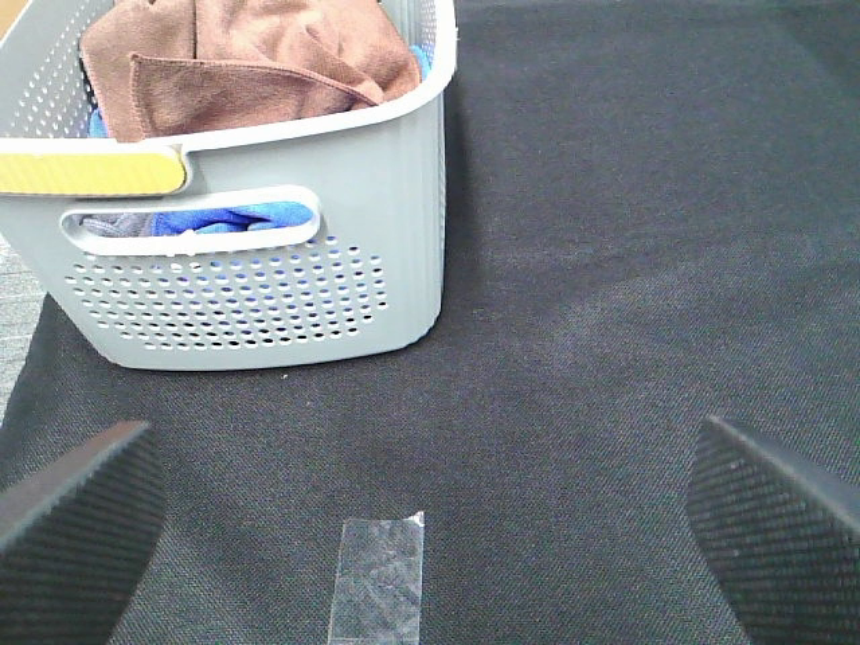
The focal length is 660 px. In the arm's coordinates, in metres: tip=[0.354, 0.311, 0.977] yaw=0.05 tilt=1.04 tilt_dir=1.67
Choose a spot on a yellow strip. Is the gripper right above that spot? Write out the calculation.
Yellow strip: at (89, 171)
Where the gripper would land: below the image
Gap right in the image: about -0.147 m
Gap up in the image: about 0.166 m
Image right, in the arm's axes = (cos(yaw), sin(yaw)) = (cos(0.05), sin(0.05)) = (0.999, 0.050)
Image up, in the arm's axes = (-sin(yaw), cos(yaw)) = (-0.050, 0.999)
Move = gap right * image right + gap up * image up = -0.147 * (0.999, 0.050) + 0.166 * (-0.050, 0.999) = (-0.155, 0.158) m
Target = tip + move = (0.354, 0.311) + (-0.155, 0.158) = (0.199, 0.469) m
Length of the move = sqrt((-0.155)^2 + 0.158^2) = 0.221 m
Lined up (within 0.02 m)? 0.221 >= 0.02, so no
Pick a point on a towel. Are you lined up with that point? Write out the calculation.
Towel: at (255, 61)
Where the gripper would land: below the image
Gap right in the image: about -0.131 m
Gap up in the image: about 0.375 m
Image right, in the arm's axes = (cos(yaw), sin(yaw)) = (cos(0.05), sin(0.05)) = (0.999, 0.050)
Image up, in the arm's axes = (-sin(yaw), cos(yaw)) = (-0.050, 0.999)
Move = gap right * image right + gap up * image up = -0.131 * (0.999, 0.050) + 0.375 * (-0.050, 0.999) = (-0.150, 0.368) m
Target = tip + move = (0.354, 0.311) + (-0.150, 0.368) = (0.204, 0.679) m
Length of the move = sqrt((-0.150)^2 + 0.368^2) = 0.397 m
Lined up (within 0.02 m)? 0.397 >= 0.02, so no
